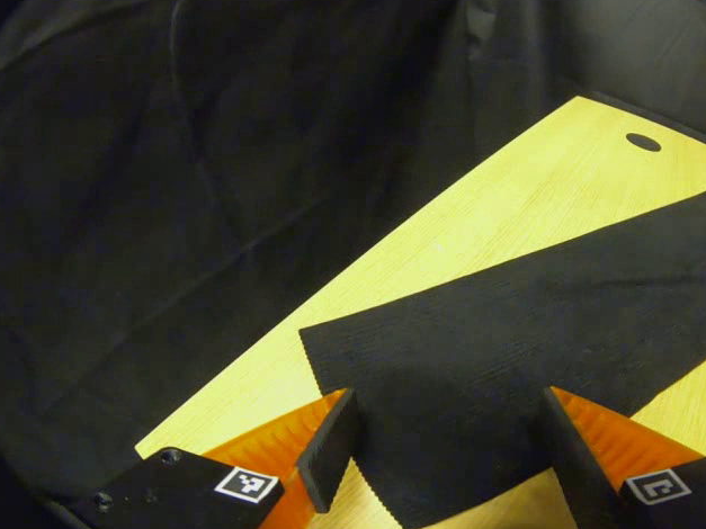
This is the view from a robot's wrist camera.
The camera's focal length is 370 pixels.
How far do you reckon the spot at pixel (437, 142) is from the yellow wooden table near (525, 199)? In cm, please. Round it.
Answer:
52cm
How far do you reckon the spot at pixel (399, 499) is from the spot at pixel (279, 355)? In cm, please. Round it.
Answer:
9cm
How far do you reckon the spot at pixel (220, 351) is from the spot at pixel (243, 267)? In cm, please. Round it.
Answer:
14cm
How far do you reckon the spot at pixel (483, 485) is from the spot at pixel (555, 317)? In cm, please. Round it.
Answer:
10cm
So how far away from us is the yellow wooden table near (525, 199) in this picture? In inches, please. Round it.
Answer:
9in
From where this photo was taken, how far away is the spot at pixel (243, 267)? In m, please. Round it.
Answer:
0.44m
